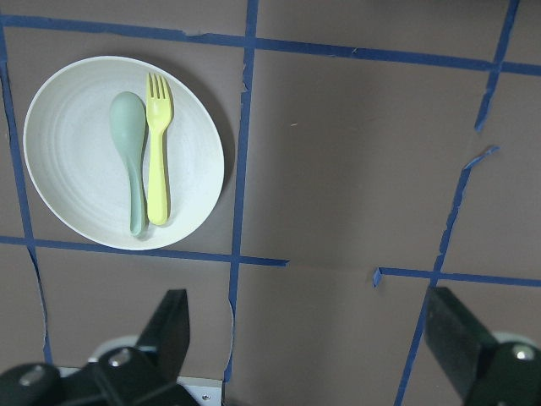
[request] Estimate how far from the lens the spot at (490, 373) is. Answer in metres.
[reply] In camera coordinates, the spot at (490, 373) has a depth of 0.092 metres.
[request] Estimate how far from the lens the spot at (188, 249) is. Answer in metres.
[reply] In camera coordinates, the spot at (188, 249) has a depth of 0.457 metres.
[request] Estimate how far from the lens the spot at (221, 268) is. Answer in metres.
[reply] In camera coordinates, the spot at (221, 268) has a depth of 0.465 metres.
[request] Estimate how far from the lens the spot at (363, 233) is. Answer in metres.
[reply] In camera coordinates, the spot at (363, 233) has a depth of 0.446 metres.
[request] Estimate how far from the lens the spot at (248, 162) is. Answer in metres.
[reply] In camera coordinates, the spot at (248, 162) has a depth of 0.418 metres.
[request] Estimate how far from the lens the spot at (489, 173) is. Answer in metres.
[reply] In camera coordinates, the spot at (489, 173) has a depth of 0.420 metres.
